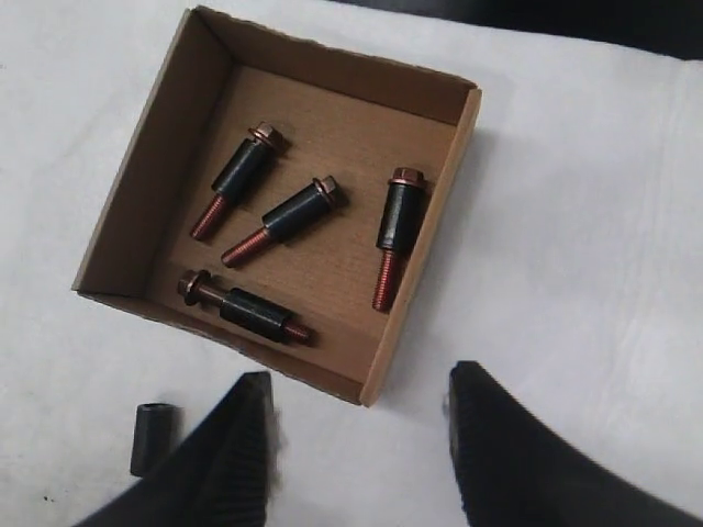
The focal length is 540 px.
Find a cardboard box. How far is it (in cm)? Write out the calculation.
Position in the image: (144, 187)
Opposite edges: (224, 344), (339, 49)
Size in pixels = sqrt((339 - 224)^2 + (344 - 49)^2) = 317 px
Real size: about 15.2 cm
Distance from the camera = focal length * real size / size in pixels = 540 * 15.2 / 317 = 25.9 cm
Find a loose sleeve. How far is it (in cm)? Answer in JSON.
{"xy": [155, 438], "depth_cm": 27.9}
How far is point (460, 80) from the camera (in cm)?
24.1
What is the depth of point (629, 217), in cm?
27.5
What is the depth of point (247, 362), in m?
0.29
